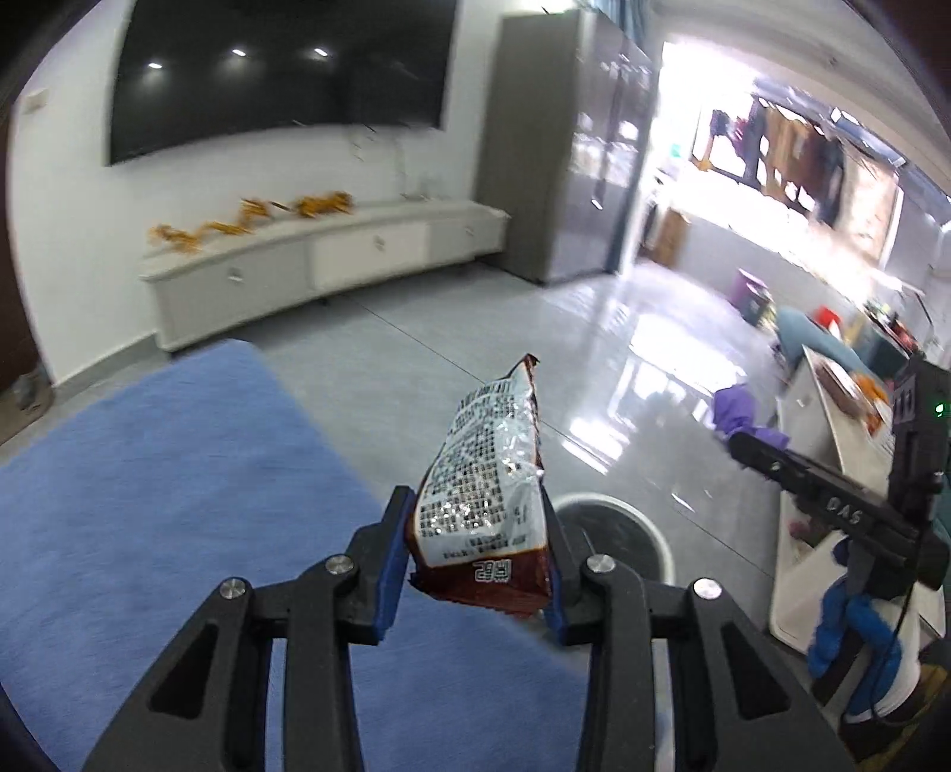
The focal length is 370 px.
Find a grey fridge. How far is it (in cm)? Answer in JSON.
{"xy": [569, 108], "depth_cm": 136.9}
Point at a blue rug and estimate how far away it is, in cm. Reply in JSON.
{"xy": [193, 478], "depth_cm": 24.4}
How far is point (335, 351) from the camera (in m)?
1.249
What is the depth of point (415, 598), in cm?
21.1
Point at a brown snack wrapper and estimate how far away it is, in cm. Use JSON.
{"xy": [476, 537], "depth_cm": 9.6}
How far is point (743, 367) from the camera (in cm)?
173.8
